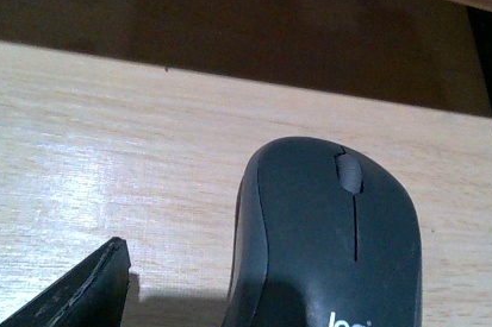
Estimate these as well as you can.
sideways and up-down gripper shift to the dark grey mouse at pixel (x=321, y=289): Right by 2mm and down by 14mm.
